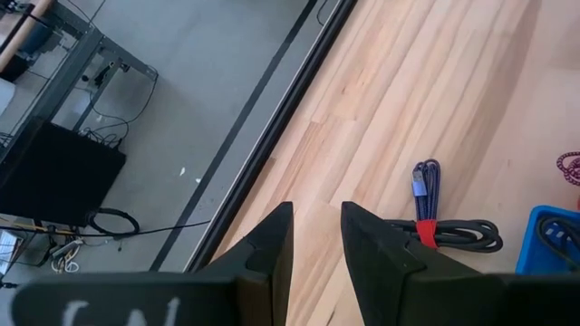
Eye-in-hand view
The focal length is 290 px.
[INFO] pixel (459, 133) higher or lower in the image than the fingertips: higher
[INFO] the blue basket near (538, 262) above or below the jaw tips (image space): below
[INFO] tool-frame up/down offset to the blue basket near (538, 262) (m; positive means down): 0.099
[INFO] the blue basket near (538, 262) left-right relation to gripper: right
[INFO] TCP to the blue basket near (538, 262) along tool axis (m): 0.100
